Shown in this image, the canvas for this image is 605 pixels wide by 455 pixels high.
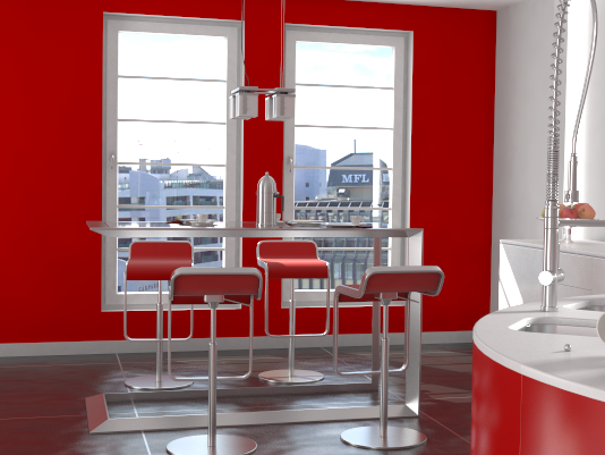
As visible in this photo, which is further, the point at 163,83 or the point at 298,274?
the point at 163,83

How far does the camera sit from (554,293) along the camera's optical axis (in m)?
2.80

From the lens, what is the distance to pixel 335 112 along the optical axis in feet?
25.1

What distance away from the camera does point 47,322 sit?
7114 mm

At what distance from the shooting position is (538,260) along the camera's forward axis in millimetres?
6062

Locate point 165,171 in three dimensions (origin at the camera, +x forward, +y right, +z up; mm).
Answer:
(7380, -992, 404)

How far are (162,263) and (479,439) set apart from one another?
3976 millimetres

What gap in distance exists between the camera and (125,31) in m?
7.25

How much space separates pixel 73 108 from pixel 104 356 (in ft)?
5.72

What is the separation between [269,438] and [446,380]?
1.81m

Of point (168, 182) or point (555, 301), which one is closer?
point (555, 301)

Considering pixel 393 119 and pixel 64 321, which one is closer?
pixel 64 321

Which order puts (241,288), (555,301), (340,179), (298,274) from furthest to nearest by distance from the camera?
(340,179) → (298,274) → (241,288) → (555,301)

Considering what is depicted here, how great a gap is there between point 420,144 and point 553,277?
4.98 meters

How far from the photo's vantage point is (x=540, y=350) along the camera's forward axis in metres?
2.15

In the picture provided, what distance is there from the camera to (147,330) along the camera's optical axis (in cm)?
728

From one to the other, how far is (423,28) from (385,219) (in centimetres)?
149

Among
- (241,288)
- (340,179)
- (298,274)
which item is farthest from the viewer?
(340,179)

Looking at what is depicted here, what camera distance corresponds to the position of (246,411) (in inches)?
214

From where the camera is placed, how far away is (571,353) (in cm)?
210

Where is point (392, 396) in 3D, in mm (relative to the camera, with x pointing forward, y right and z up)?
(5828, 525, -982)

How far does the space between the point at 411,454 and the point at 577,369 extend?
276cm

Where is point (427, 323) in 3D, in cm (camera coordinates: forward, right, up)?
(777, 97, -75)
